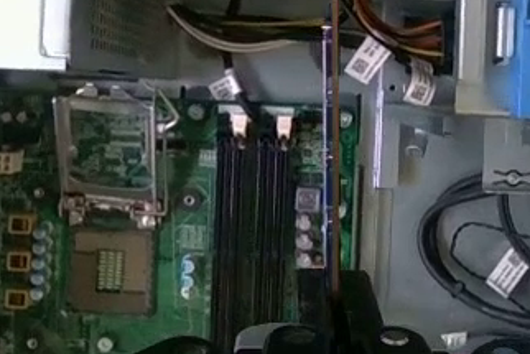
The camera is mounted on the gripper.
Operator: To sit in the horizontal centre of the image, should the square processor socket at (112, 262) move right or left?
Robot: Right.
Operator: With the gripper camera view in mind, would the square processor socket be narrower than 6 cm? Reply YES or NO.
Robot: YES.
